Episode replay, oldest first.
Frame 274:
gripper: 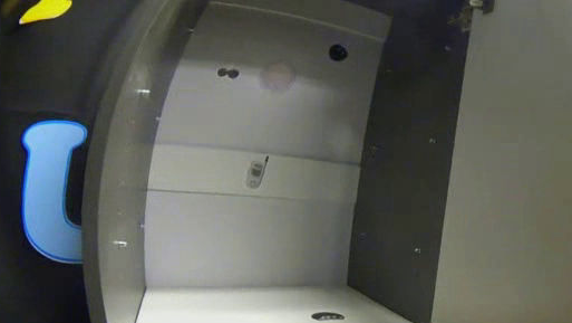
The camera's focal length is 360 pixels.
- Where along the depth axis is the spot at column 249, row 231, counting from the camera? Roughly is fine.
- Close to 56 cm.
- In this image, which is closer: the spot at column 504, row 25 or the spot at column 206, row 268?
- The spot at column 504, row 25 is closer.
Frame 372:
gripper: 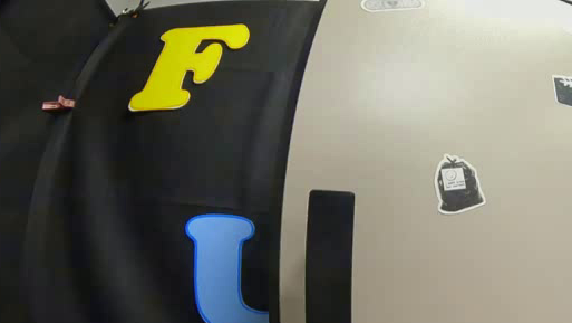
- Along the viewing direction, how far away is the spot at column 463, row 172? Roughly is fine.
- I'd say 27 cm.
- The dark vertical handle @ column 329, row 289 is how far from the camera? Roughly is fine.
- Around 26 cm.
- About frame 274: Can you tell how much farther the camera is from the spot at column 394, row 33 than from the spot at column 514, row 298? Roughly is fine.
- The gap is 38 cm.
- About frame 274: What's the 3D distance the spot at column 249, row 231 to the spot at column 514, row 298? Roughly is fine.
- It's about 41 cm.
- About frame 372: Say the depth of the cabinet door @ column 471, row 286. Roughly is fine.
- Estimated at 24 cm.
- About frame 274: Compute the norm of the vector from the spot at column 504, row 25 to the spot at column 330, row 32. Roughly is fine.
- I'd say 35 cm.
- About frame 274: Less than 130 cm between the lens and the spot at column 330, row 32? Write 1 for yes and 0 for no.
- 1
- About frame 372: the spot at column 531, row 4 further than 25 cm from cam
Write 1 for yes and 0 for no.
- 1
